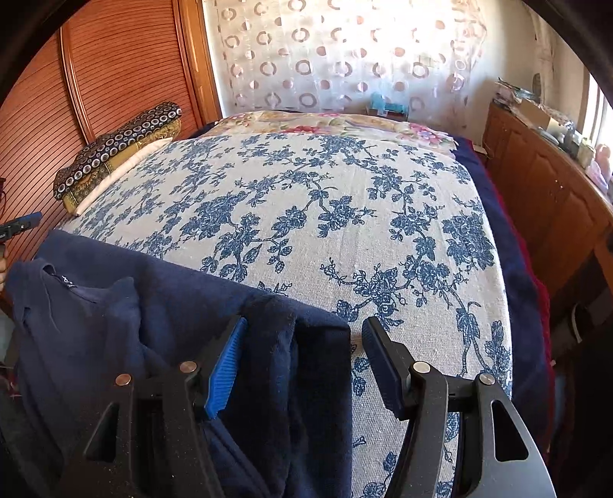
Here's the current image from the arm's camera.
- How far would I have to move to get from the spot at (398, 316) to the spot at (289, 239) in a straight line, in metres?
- Approximately 0.100m
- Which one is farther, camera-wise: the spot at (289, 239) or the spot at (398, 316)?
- The spot at (289, 239)
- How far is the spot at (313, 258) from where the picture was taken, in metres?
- Approximately 0.177m
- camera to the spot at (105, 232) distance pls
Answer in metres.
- Approximately 0.241m
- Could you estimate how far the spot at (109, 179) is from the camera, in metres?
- Approximately 0.334m
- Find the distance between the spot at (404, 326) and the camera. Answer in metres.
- Approximately 0.137m
